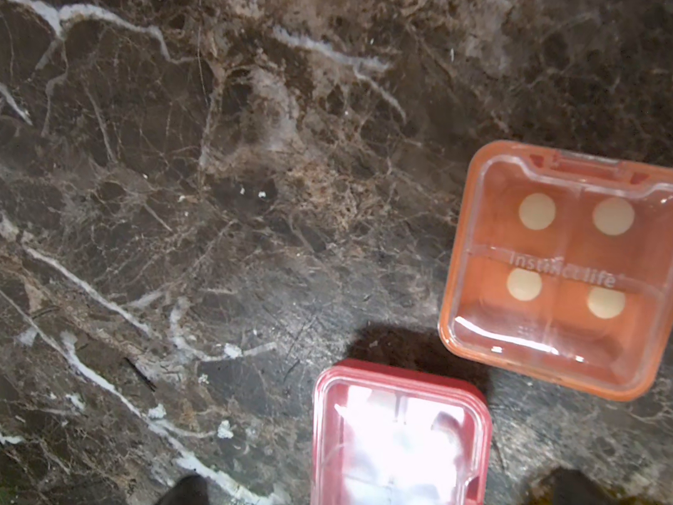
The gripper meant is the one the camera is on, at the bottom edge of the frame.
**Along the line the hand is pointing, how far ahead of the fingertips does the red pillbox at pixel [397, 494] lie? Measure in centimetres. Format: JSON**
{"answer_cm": 4.4}

